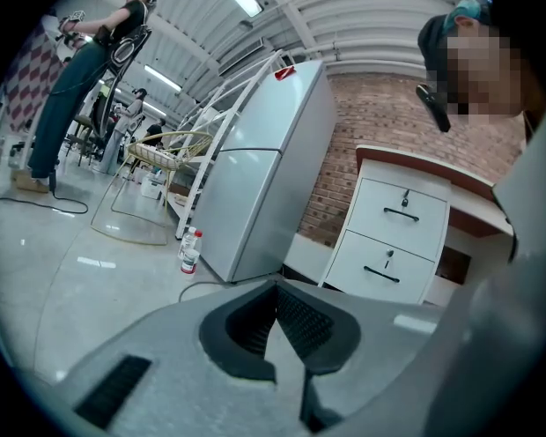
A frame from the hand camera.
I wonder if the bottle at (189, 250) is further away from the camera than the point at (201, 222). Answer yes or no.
no
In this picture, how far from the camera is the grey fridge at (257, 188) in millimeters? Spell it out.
five hundred fifty-seven millimetres
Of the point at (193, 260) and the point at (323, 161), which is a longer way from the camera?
the point at (323, 161)
